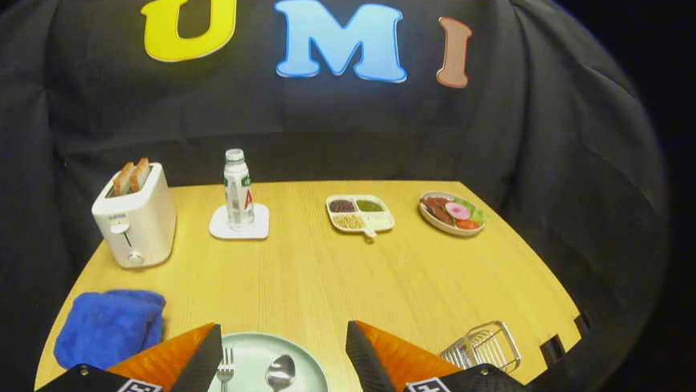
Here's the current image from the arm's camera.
- Do you think pixel x=448, y=270 or pixel x=159, y=309 is closer to the camera? Reply in plain English.
- Between pixel x=448, y=270 and pixel x=159, y=309, the lens is nearest to pixel x=159, y=309.
- What's the range from the camera to pixel x=337, y=223? Reply in plain English.
- From the lens, pixel x=337, y=223 is about 58.7 cm away.
- Pixel x=230, y=58 is how far from pixel x=135, y=138? Reply in plain English.
- distance from pixel x=135, y=138 to pixel x=230, y=58 is roughly 37.0 cm
- From the camera, how far is pixel x=230, y=58? Reply in plain English.
- From where the picture was taken, pixel x=230, y=58 is about 51.4 cm away.
